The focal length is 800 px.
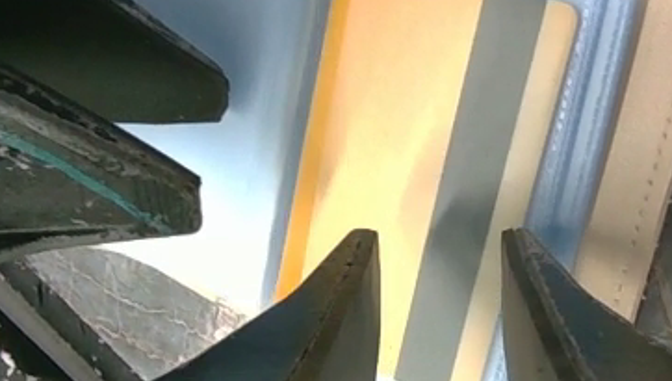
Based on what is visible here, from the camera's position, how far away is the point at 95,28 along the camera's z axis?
178 mm

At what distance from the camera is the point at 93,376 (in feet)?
0.882

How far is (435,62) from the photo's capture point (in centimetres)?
16.1

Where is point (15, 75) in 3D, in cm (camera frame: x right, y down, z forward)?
(-5.4, -2.0, 14.6)

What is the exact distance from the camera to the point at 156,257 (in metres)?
0.231

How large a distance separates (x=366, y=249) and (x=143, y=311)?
127mm

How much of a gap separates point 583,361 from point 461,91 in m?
0.084

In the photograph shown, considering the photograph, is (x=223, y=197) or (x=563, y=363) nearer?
(x=563, y=363)

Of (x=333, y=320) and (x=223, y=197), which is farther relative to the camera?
(x=223, y=197)

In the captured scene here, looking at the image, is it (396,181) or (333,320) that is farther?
(396,181)

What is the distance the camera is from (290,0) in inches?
7.19

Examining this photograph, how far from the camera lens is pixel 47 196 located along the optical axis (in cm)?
15.6

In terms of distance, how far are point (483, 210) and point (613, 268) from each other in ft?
0.091

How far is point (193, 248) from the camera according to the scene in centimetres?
21.5

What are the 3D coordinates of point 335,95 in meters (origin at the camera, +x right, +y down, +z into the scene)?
(0.000, -0.021, 0.177)

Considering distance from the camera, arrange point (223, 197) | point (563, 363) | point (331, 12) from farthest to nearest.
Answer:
point (223, 197)
point (331, 12)
point (563, 363)

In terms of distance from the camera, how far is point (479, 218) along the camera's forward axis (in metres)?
0.159

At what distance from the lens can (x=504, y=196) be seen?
0.509ft

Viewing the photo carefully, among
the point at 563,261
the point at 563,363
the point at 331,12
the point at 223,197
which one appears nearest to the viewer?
the point at 563,363

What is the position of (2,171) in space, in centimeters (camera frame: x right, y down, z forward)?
(-5.8, -0.4, 15.2)

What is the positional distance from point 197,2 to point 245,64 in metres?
0.022

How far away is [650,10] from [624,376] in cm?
8.4

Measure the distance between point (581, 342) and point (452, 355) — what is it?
0.265ft
